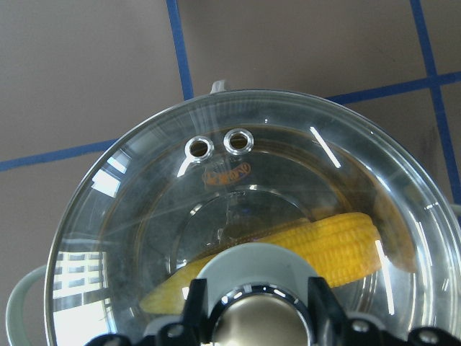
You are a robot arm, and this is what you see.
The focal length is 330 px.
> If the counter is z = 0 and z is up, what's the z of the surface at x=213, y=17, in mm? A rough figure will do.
0 mm
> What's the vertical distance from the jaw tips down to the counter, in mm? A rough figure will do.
165 mm
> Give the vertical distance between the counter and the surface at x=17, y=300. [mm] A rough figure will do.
117 mm
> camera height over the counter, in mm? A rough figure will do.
327 mm
